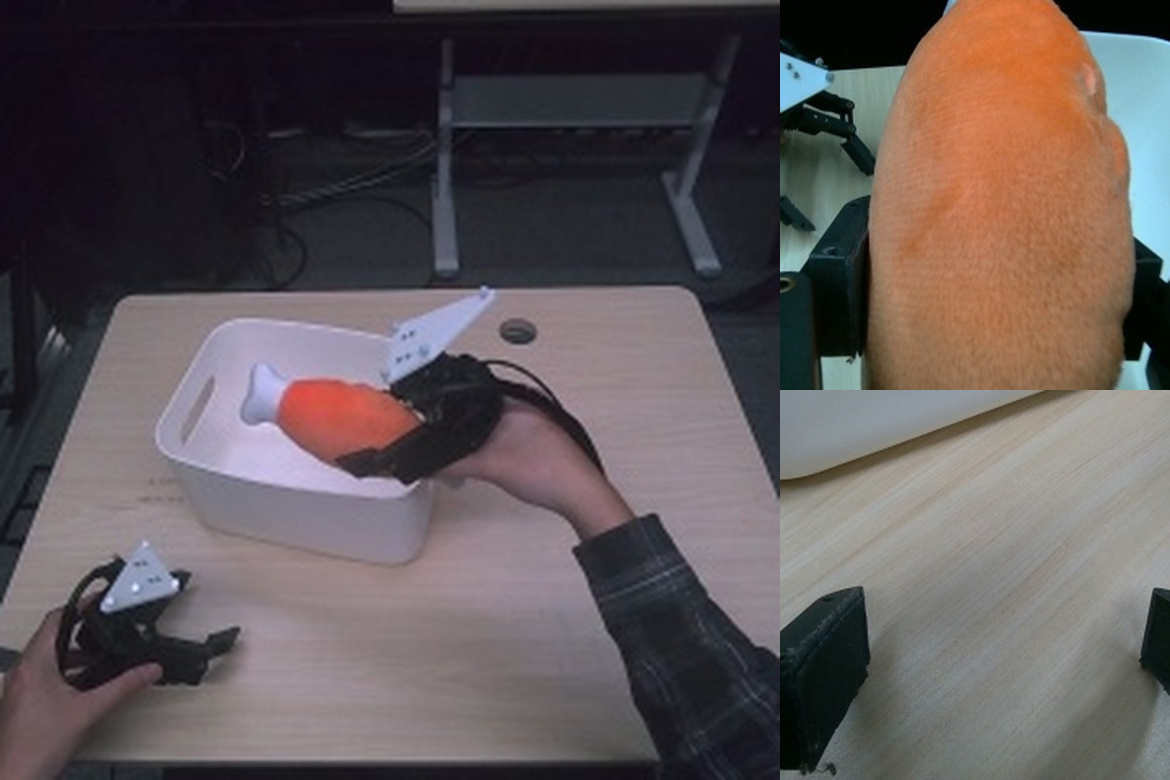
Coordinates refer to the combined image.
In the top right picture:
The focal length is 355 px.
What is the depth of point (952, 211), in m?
0.06
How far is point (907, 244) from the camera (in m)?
0.07
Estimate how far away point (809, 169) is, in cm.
35.9
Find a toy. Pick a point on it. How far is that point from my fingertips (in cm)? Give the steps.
Where the fingertips would meet: pixel (959, 215), depth ≈ 11.2 cm
Toy: pixel (998, 202), depth ≈ 6.1 cm
Forward = object depth - fingertip depth = 6.1 - 11.2 = -5.1 cm
Right of the fingertips ≈ 0.3 cm
Down from the fingertips ≈ -0.5 cm
Total distance = sqrt(forward^2 + right^2 + down^2) = sqrt((-5.1)^2 + 0.3^2 + (-0.5)^2) = 5.1 cm
